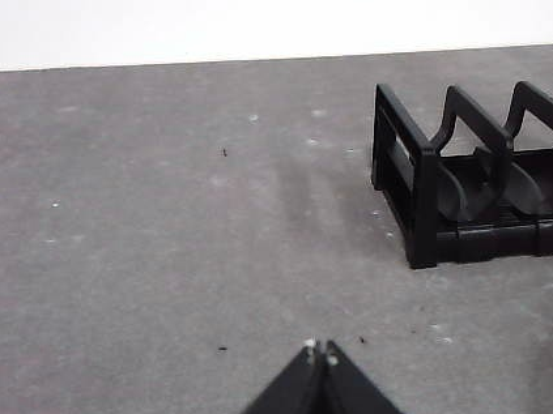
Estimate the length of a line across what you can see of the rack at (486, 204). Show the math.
Physical size ≈ 10.6 cm
Opposite edges: (546, 95), (552, 253)
Size in the image = sqrt((552 - 546)^2 + (253 - 95)^2) = 158 px
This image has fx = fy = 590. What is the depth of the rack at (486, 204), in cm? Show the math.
Distance from the camera = focal length * physical size / size in the image = 590 * 10.6 / 158 = 39.6 cm
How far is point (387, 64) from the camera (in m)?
0.72
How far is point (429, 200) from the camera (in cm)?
34.1
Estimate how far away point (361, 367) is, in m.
0.29
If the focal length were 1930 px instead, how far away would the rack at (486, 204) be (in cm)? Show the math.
Distance from the camera = focal length * physical size / size in the image = 1930 * 10.6 / 158 = 129.5 cm
